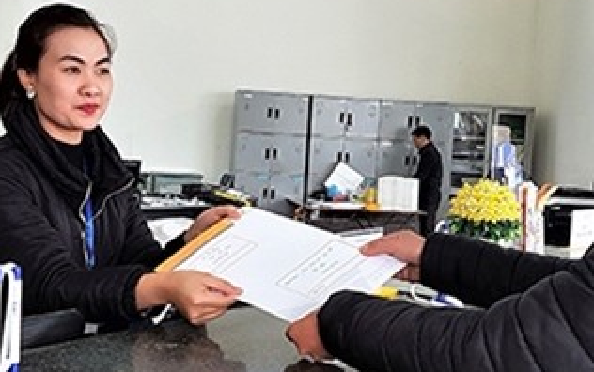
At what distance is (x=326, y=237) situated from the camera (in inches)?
63.1

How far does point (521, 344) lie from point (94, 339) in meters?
0.76

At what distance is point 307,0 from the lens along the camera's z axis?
9584 mm

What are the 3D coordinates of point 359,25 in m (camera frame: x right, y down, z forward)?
(0.65, -1.66, 9.73)

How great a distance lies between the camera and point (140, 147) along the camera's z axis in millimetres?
8909

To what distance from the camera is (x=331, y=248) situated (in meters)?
1.57

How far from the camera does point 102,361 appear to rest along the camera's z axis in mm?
1376

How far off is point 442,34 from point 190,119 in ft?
9.19

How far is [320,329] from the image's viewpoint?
4.05 ft

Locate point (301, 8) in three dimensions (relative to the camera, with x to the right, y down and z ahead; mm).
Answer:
(47, -1808, 9564)

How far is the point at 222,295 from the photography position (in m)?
1.40

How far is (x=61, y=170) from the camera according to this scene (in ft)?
5.79

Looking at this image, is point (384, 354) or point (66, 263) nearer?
point (384, 354)

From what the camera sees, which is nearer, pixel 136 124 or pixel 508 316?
pixel 508 316

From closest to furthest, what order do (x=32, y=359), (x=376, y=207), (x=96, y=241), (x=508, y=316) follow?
(x=508, y=316) → (x=32, y=359) → (x=96, y=241) → (x=376, y=207)

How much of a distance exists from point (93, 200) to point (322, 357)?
0.72 meters

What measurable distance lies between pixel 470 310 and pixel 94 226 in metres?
0.98

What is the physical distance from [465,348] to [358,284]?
455 millimetres

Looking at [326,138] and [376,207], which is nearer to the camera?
[376,207]

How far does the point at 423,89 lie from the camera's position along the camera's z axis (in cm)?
991

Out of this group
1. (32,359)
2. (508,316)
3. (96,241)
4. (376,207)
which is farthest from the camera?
(376,207)

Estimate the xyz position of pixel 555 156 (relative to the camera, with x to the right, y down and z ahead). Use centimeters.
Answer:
(252, -29, 934)

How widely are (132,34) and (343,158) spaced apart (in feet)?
7.74
